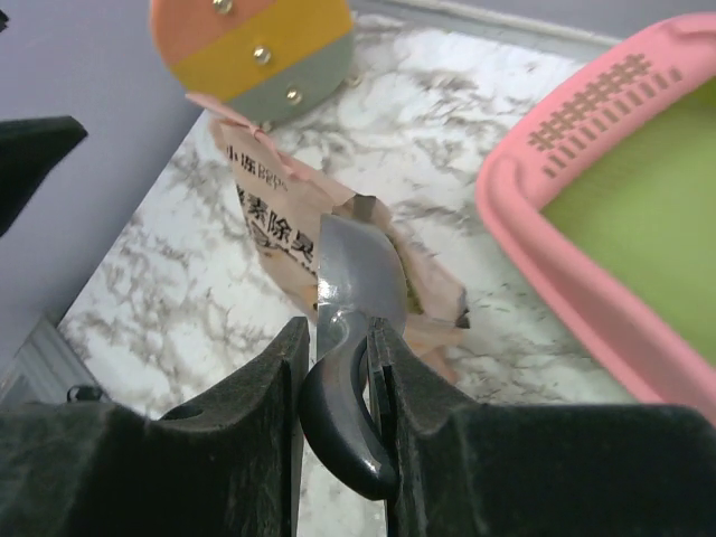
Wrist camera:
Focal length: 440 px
- dist the spot at pixel <190, 395> to the spot at pixel <653, 69> in millimetres? Reply in plain English.
- My estimate is 629 mm.
- the spot at pixel <307, 507> or the spot at pixel <239, 415> nearer to camera
Reply in plain English.
- Pretty sure it's the spot at pixel <239, 415>.
- Give me the range from the camera to the spot at pixel <190, 395>. Give it in millimetres. Reply in plain English.
- 588 mm.
